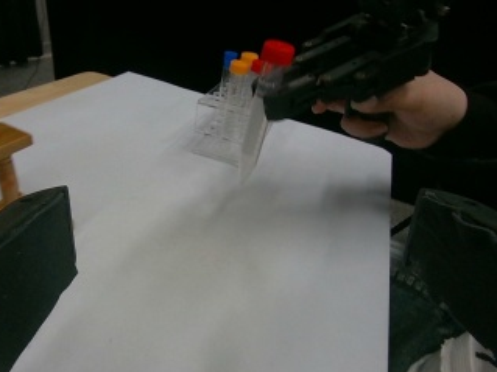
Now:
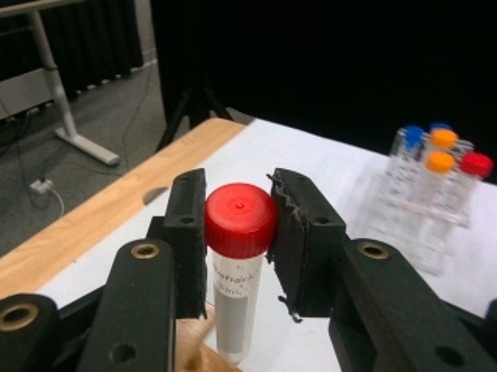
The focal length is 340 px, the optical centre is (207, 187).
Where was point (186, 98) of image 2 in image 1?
hidden
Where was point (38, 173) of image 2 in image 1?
out of view
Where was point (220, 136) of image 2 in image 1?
[92, 84]
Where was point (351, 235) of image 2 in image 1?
[186, 145]
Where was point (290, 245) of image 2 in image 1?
on the gripper
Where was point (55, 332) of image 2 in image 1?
on the gripper
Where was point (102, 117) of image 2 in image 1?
out of view
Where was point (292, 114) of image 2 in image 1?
hidden
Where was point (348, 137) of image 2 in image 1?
hidden
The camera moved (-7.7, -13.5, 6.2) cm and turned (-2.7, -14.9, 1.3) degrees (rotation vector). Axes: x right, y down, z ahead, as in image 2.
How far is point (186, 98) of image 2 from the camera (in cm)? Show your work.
Match in image 1: hidden, so can't triangulate
Estimated depth ~ 152.6 cm
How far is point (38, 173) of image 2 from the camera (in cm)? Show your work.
Match in image 1: out of view, so can't triangulate
Estimated depth ~ 158.4 cm
